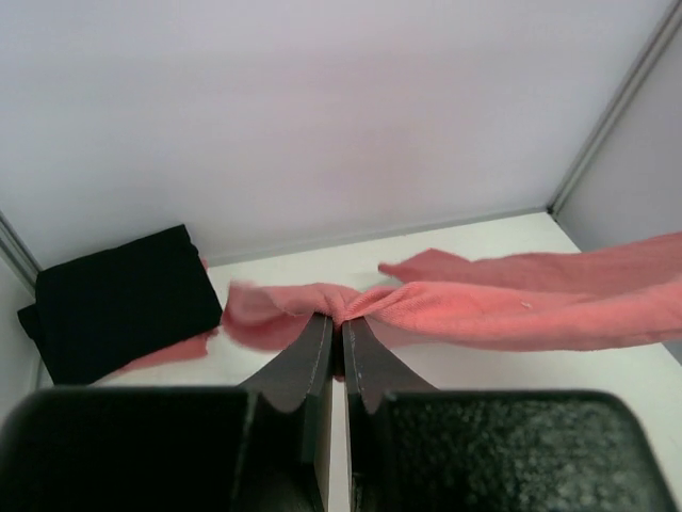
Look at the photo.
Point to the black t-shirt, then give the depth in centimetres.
(118, 304), 68.9 centimetres

